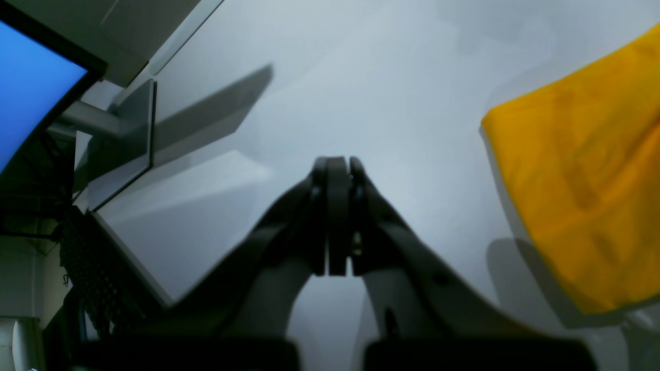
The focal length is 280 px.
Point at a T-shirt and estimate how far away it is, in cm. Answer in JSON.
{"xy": [582, 195], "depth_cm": 18.1}
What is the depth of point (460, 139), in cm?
24.5
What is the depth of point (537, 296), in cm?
19.4
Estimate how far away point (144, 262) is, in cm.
47.0
